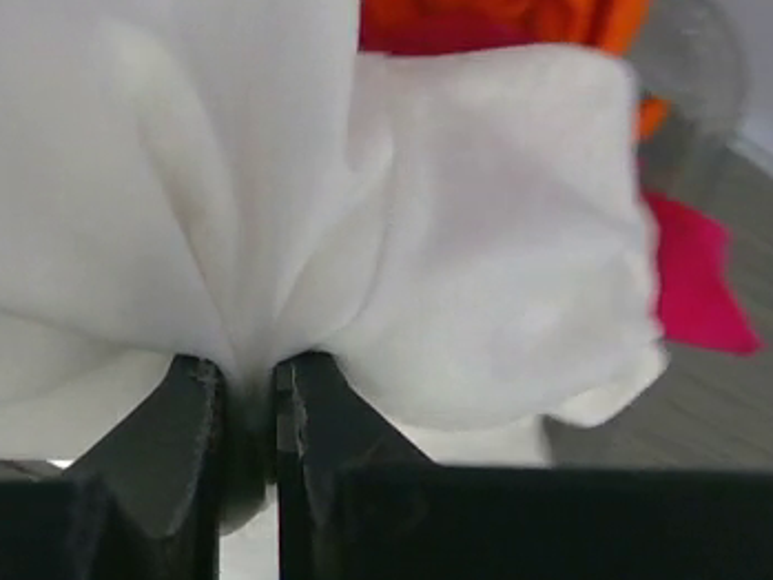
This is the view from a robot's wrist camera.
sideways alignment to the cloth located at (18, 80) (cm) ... 3.9 left
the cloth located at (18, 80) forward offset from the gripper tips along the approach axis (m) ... 0.029
